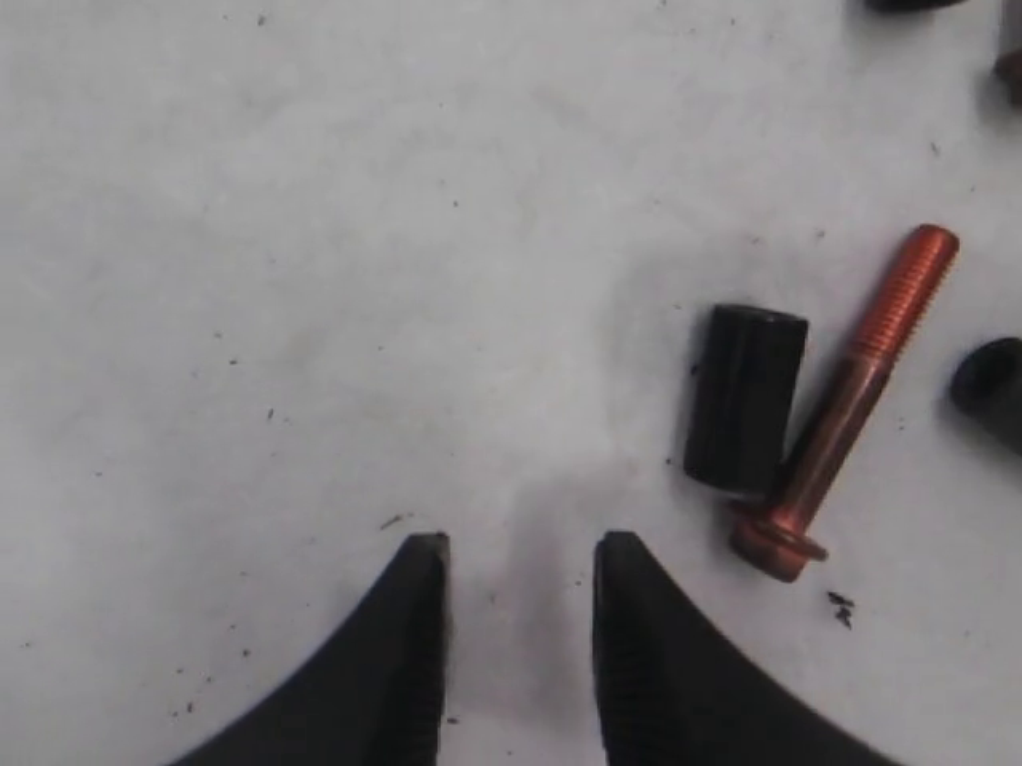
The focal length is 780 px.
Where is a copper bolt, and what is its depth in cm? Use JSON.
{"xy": [768, 538], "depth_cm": 15.9}
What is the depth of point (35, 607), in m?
0.17
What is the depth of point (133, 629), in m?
0.17
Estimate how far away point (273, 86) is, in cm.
14.8
